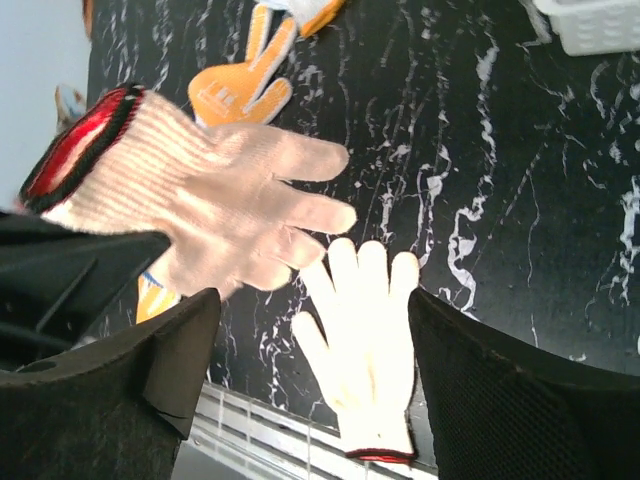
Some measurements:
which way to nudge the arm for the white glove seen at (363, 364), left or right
Right, as far as I can tell.
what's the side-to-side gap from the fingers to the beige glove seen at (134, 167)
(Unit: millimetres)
Looks like 80 mm to the left.
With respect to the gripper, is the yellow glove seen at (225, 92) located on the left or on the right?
Pretty sure it's left.
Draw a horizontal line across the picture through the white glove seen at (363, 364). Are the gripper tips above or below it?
The gripper tips appear above the white glove seen at (363, 364) in the picture.
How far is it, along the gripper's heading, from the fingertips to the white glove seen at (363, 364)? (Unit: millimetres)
Around 79 mm forward.
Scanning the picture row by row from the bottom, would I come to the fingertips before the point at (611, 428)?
No.
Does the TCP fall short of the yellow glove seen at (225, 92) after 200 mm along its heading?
yes
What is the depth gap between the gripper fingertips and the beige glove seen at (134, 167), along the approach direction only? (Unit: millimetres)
Around 55 mm to go.
